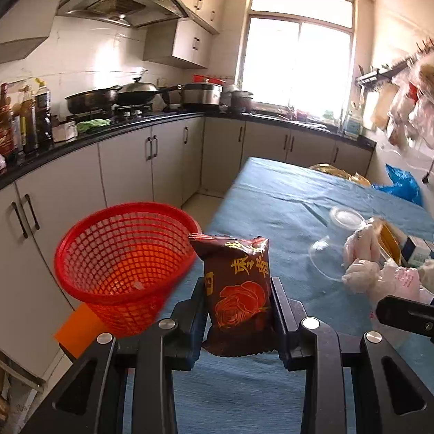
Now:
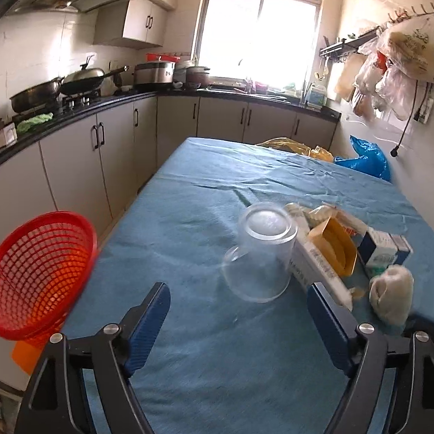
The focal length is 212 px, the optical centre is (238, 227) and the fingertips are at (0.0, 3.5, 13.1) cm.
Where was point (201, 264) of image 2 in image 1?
[291, 252]
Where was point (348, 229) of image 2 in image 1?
[393, 235]
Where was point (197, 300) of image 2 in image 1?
[294, 277]
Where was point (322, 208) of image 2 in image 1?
[374, 219]
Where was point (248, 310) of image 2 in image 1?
[330, 286]
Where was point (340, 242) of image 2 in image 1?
[388, 245]
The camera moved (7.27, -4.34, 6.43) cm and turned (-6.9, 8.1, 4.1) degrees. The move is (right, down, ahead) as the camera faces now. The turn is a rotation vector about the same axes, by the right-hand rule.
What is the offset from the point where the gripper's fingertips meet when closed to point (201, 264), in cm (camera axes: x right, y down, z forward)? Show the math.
Match in image 1: (291, 252)
Lens distortion: small
Corrected for the turn = (291, 252) rotated by (6.9, -8.1, -4.1) degrees = (261, 223)
Shift in x = 261 - 201 = 60 px
Pixels from centre = 261 - 238 = 23 px
Depth = (focal length * move right - pixels from centre * move ahead) / shift = (212 * 7.27 - 23 * 6.43) / 60 = (1541.24 - 147.89) / 60 = 1393.35 / 60 = 23.2 cm
Right of the camera = (x - centre x) * depth / focal length = (201 - 238) * 23.2 / 212 = -4.0 cm
Down from the camera = (y - centre y) * depth / focal length = (264 - 227) * 23.2 / 212 = 4.0 cm
From the fingertips = (right, down, depth) - fingertips = (-4.0, 4.0, 23.2) - (0.0, 3.5, 13.1) = (-4.0, 0.5, 10.1) cm
Between the fingers? no
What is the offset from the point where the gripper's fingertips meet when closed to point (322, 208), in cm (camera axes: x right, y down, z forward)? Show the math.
Match in image 1: (374, 219)
Lens distortion: too large to triangulate
Estimated depth ≈ 28.8 cm
Right of the camera ≈ 12.1 cm
Down from the camera ≈ -2.8 cm
From the fingertips = (right, down, depth) - fingertips = (12.1, -2.8, 28.8) - (0.0, 3.5, 13.1) = (12.1, -6.3, 15.7) cm
Between the fingers? no
